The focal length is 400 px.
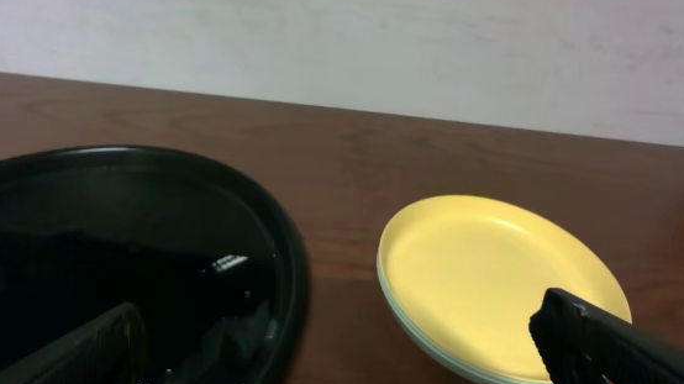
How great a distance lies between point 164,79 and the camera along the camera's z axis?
588 millimetres

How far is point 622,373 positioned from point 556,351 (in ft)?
0.066

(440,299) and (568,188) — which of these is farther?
(568,188)

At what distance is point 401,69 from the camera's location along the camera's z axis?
0.571 metres

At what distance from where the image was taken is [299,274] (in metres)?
0.310

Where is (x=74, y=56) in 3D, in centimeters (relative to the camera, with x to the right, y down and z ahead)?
(-39.8, -20.2, 57.5)

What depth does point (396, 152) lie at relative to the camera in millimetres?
506

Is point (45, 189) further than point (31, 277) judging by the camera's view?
Yes

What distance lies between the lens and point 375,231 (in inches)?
14.89

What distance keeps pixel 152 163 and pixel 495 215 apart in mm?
351

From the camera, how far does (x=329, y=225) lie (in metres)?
0.378

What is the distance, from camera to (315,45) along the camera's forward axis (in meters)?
0.551

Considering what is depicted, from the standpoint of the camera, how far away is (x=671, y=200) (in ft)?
1.584

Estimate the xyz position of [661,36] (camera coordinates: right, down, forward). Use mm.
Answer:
(435, -213, 550)

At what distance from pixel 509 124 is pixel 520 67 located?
0.088 m

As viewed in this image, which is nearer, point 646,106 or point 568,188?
point 568,188

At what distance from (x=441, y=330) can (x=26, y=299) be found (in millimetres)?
294
